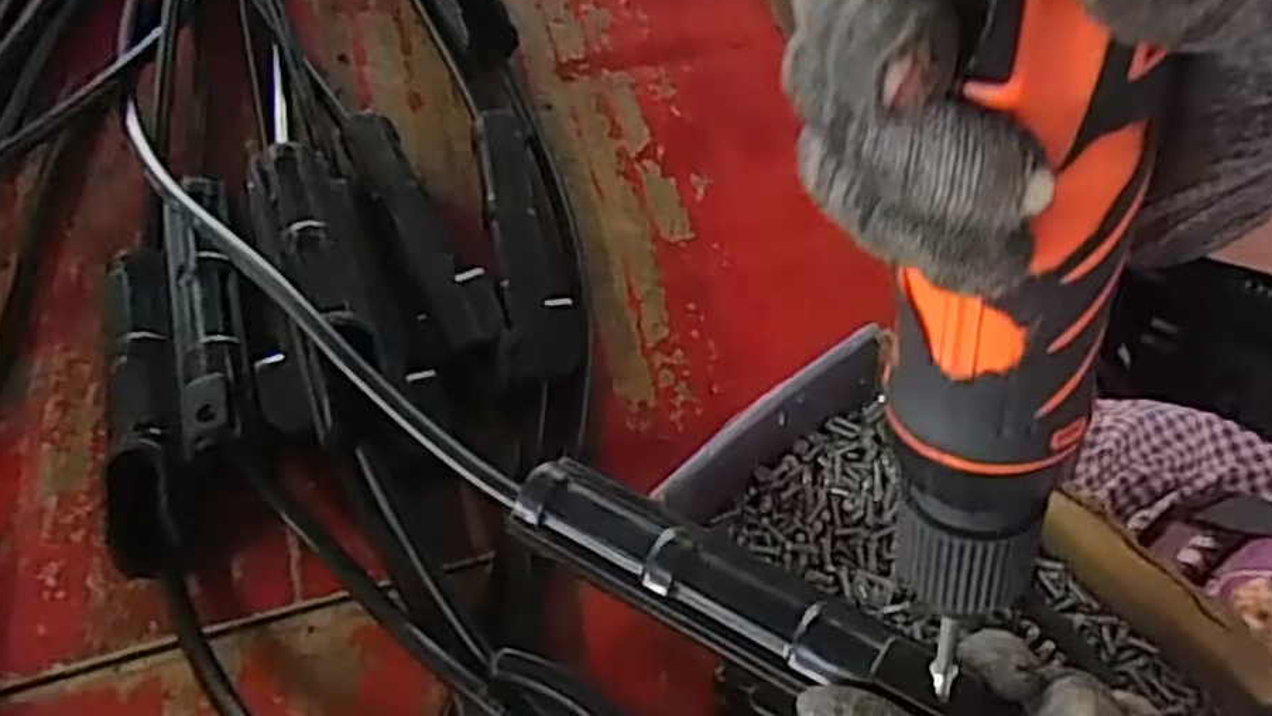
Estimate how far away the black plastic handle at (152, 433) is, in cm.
43.2
